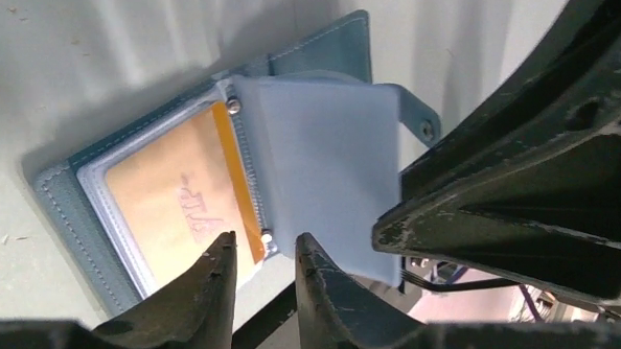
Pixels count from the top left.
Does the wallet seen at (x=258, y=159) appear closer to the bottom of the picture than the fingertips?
no

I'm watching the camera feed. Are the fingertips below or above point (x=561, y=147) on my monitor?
below

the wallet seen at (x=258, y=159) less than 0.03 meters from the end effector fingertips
no

